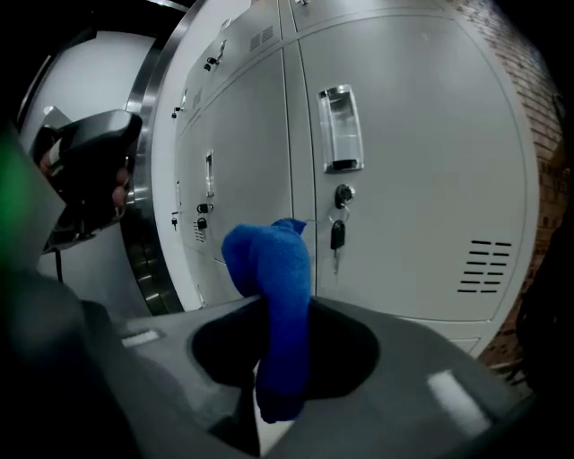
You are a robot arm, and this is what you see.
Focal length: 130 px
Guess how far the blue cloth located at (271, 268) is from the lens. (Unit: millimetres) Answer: 92 millimetres from the camera.
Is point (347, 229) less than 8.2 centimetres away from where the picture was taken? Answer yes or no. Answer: No
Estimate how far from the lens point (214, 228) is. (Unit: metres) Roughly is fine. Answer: 0.30 metres from the camera.
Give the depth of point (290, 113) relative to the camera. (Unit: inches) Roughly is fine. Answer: About 6 inches.
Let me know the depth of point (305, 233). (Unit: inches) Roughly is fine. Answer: 7 inches or so.
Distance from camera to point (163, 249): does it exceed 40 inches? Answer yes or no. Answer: No
